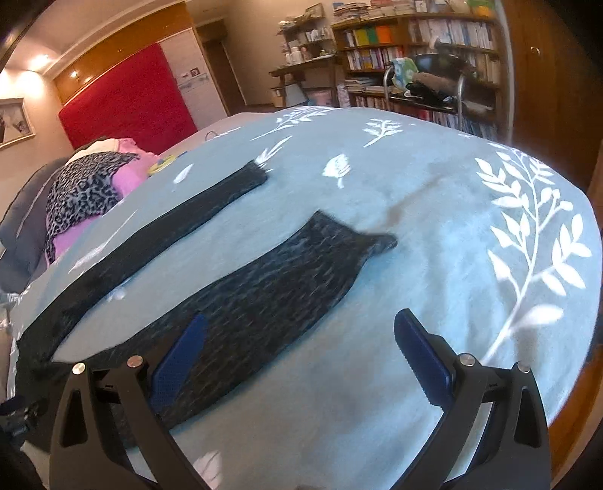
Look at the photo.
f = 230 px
- nearer item, the spot at pixel column 300, row 435 vs the spot at pixel column 402, row 236: The spot at pixel column 300, row 435
- depth at the spot at pixel column 250, row 91: 405 centimeters
- camera proximity the spot at pixel column 209, row 391 vs the spot at pixel column 314, row 144: The spot at pixel column 209, row 391
- Euclidean the spot at pixel column 402, row 236–the spot at pixel column 209, row 391: 20 centimeters
- depth reading for the spot at pixel column 445, row 211: 19 centimeters
- direct distance the spot at pixel column 445, row 211–the spot at pixel column 314, row 144: 29 centimeters
- depth at the spot at pixel column 210, row 293: 21 centimeters
- line length the spot at pixel column 210, row 293 to the spot at pixel column 250, row 91: 519 centimeters
